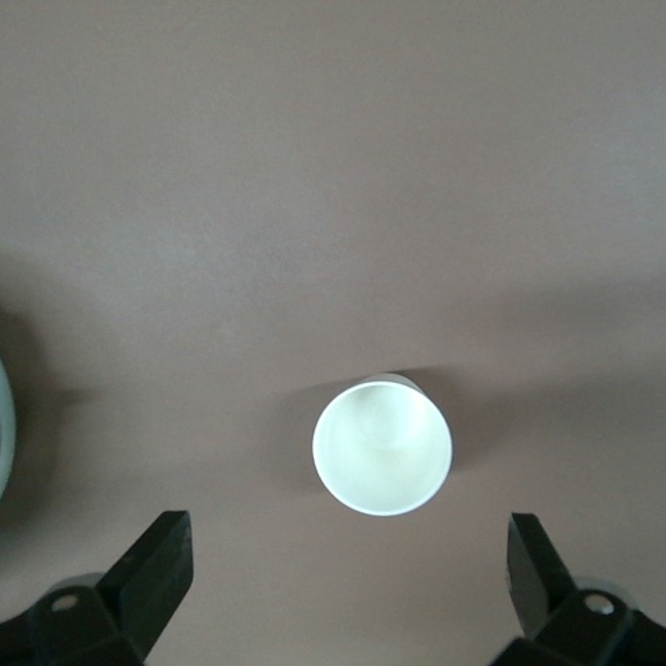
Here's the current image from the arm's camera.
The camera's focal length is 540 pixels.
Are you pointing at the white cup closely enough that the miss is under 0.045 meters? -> Yes
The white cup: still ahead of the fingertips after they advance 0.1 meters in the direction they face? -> Yes
